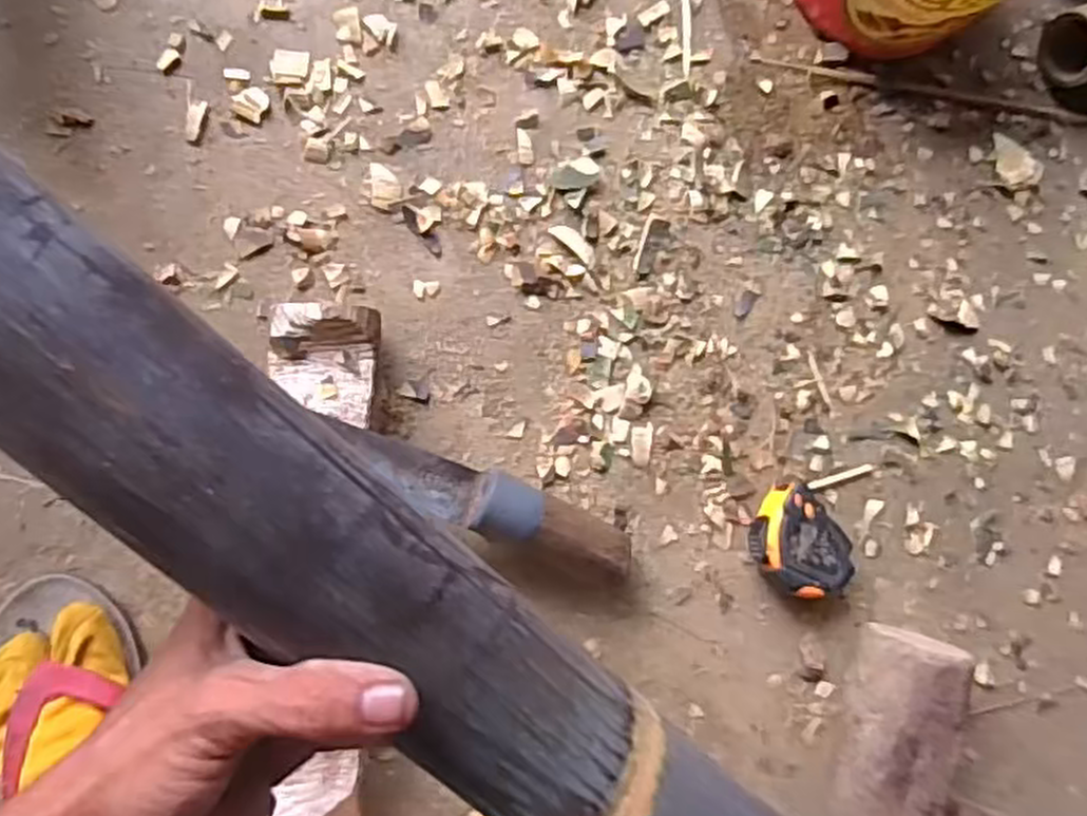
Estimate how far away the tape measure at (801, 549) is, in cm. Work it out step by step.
Endpoints: (802, 482), (803, 602)
Actual size ≈ 8.0 cm
Size in pixels = √((803 - 802)² + (602 - 482)²) = 120 px
Focal length ≈ 850 px
Distance = focal length · actual size / size in pixels = 850 · 8.0 / 120 = 56.7 cm
